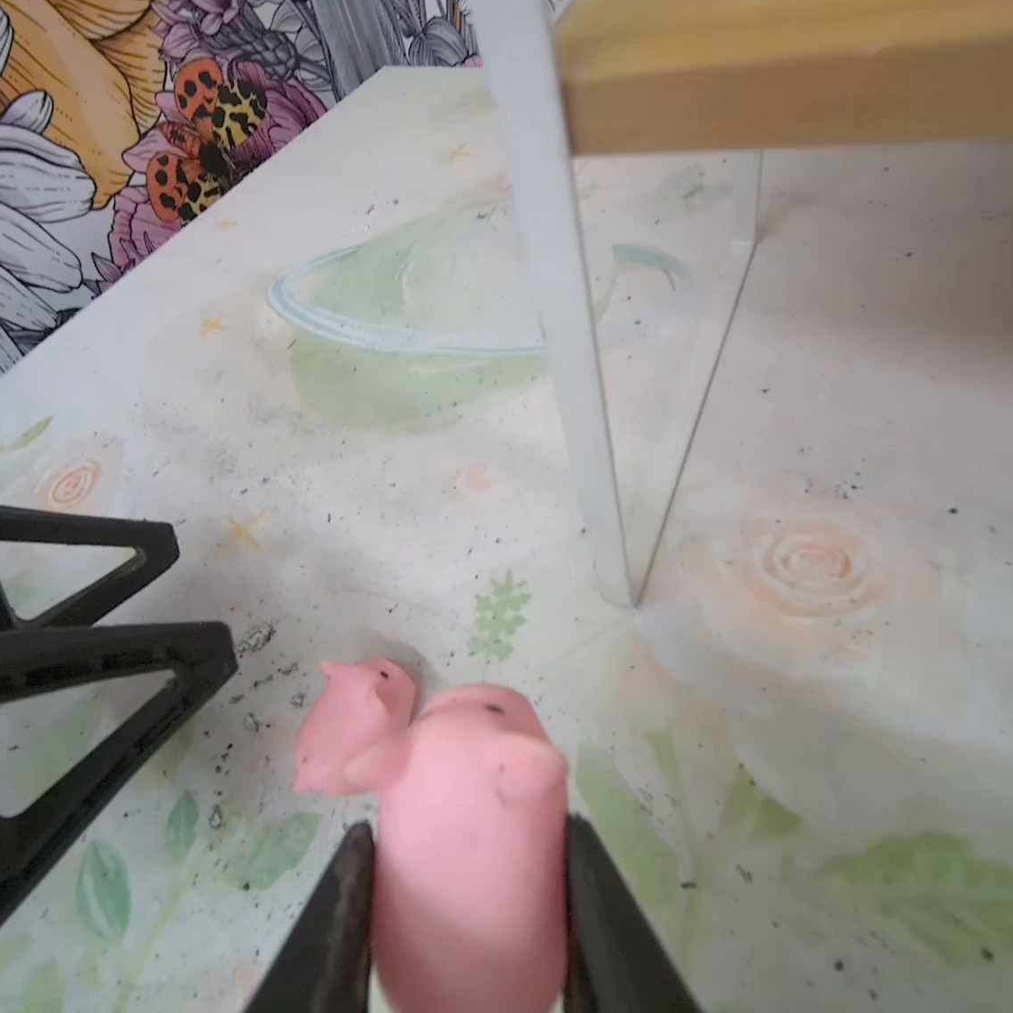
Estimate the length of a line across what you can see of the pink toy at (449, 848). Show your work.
Actual span ≈ 2.7 cm
Opposite edges: (377, 848), (564, 848)
Span in the image = 564 − 377 = 187 px
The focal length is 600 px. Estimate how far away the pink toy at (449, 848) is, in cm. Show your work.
Depth = focal length × actual span ÷ span in the image = 600 × 2.7 ÷ 187 = 8.7 cm
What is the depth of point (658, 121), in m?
0.09
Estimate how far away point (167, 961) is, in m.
0.19
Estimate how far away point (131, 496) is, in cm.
33.0
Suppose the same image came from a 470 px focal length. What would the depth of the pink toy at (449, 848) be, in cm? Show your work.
Depth = focal length × actual span ÷ span in the image = 470 × 2.7 ÷ 187 = 6.8 cm
